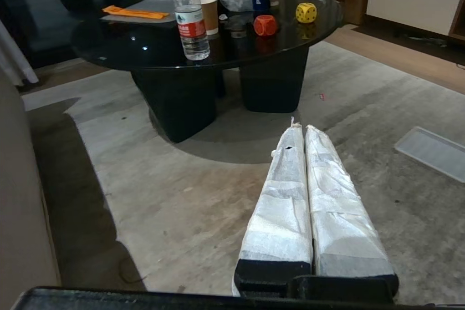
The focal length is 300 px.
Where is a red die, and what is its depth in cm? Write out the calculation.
Position in the image: (265, 22)
Edges: (253, 25), (277, 25)
Apparent size = 277 - 253 = 24 px
Actual size: about 6.9 cm
Distance from the camera = focal length * actual size / apparent size = 300 * 6.9 / 24 = 86.2 cm
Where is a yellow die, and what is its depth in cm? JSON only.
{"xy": [305, 13], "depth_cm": 93.1}
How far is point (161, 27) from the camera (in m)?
1.004
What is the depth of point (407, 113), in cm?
130.4
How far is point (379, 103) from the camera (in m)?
1.370
